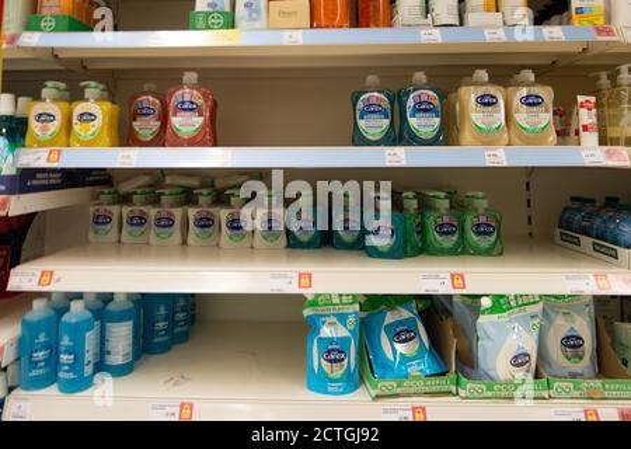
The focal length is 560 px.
The distance of the carex hand wash bottle seen at [483, 112] from the refill pouch with spout seen at [333, 343] is about fifty-six centimetres.
distance from the blue refill pouch seen at [397, 340] to the tall plastic bottle seen at [38, 347] is roughly seventy-one centimetres
Looking through the camera, the bottle with pump nozzle seen at [530, 112] is about one hundred fifteen centimetres away.
The camera is separated from the refill pouch with spout seen at [333, 343] by one hundred eleven centimetres.
